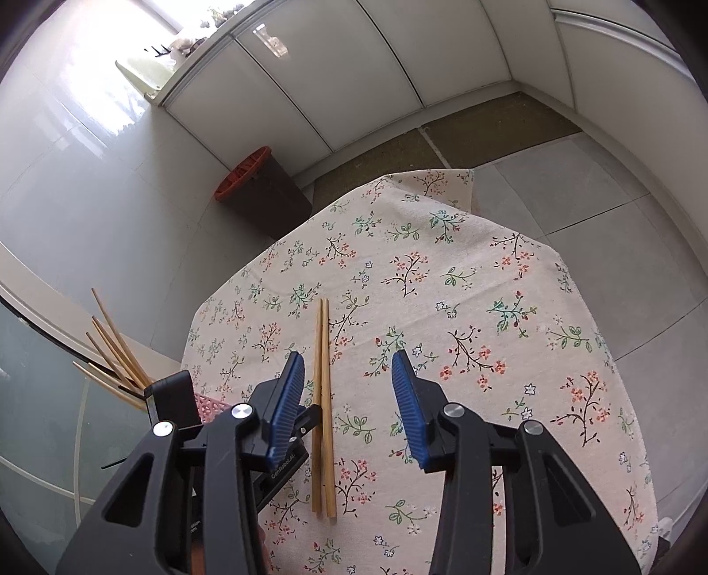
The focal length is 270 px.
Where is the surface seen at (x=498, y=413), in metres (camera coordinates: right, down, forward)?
(0.112, 0.089, 0.168)

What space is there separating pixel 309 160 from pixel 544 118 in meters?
0.911

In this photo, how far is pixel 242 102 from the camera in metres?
0.763

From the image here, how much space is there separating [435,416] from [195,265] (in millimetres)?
843

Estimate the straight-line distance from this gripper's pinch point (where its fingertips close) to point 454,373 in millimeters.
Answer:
117

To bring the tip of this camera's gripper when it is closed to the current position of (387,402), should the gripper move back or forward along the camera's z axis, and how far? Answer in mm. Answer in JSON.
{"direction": "forward", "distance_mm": 94}

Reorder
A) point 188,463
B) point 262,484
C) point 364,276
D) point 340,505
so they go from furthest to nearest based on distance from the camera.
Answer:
point 364,276 → point 340,505 → point 262,484 → point 188,463

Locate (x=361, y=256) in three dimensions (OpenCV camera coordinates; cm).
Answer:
(1.6, -4.5, 32.8)

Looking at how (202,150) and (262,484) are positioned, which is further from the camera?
(202,150)

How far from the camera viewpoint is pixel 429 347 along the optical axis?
0.750ft

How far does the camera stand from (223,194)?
2.553 ft

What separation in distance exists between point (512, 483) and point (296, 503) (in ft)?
0.779

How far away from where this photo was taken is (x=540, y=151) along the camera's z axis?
55.2cm

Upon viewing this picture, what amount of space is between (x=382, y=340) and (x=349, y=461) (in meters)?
0.120

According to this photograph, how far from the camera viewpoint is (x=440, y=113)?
2.762 ft

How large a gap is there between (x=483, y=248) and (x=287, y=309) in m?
0.251

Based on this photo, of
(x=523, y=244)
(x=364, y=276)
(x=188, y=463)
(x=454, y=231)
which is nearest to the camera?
(x=188, y=463)

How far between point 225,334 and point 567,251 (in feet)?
2.181

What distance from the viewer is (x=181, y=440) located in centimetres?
6.5

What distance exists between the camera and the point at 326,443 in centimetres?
22.8

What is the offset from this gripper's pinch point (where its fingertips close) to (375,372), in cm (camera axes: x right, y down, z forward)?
(2.4, 3.6, 11.6)

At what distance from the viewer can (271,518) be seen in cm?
21.1

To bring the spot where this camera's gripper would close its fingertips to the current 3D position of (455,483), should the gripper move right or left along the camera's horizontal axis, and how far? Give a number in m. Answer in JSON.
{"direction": "right", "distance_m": 0.025}

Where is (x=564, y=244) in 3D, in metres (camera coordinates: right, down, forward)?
(0.443, -0.102, 0.426)

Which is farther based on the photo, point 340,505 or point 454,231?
point 454,231

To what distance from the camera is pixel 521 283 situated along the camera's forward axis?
0.674 feet
